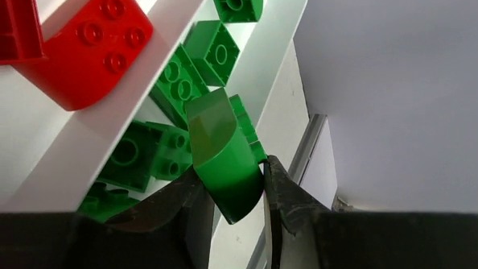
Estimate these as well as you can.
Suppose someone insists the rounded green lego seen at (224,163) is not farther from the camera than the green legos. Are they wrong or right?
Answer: right
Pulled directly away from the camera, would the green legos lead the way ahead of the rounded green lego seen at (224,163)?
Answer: yes
